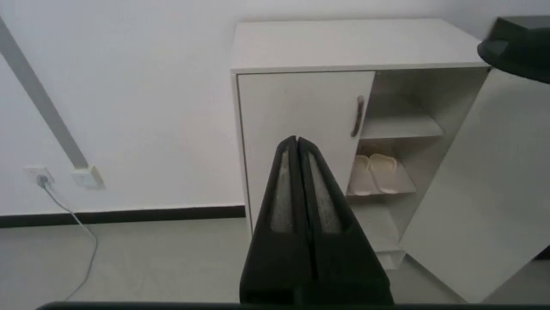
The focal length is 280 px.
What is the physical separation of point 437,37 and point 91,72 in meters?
0.714

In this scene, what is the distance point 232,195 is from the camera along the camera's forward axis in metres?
0.927

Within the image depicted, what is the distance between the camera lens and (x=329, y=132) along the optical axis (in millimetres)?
478

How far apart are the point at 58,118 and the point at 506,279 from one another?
106.5 centimetres

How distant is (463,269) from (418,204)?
0.167 m

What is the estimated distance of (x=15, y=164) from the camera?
2.642ft

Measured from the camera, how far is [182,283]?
0.833m

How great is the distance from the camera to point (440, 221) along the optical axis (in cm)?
63.8

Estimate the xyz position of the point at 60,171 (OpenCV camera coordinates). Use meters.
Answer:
(-0.618, 0.037, 0.824)

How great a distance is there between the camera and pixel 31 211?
0.939 metres

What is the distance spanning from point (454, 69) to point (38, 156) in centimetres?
104.1

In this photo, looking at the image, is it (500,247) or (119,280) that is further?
(119,280)

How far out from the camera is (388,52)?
0.438m

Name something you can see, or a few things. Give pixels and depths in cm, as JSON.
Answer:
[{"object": "cabinet", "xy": [344, 43], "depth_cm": 47.0}, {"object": "cream slippers", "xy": [382, 172], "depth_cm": 72.8}]

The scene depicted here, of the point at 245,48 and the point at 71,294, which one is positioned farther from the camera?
the point at 71,294

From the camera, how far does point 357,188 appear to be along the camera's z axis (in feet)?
2.258

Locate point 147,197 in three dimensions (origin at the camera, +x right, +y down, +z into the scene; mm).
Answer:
(-404, 124, 911)

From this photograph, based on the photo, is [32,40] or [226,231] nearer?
[32,40]
